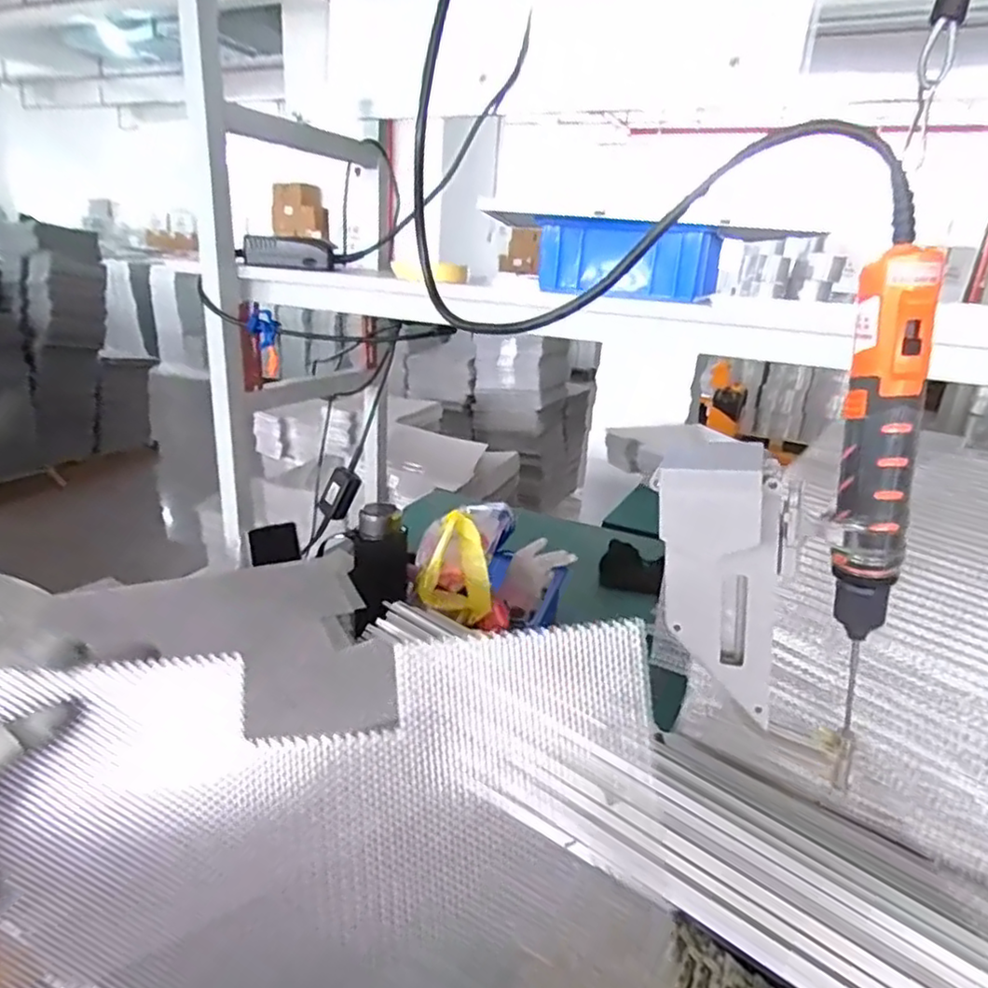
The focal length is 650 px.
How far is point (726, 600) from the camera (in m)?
0.365
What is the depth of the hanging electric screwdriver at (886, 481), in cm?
35.9
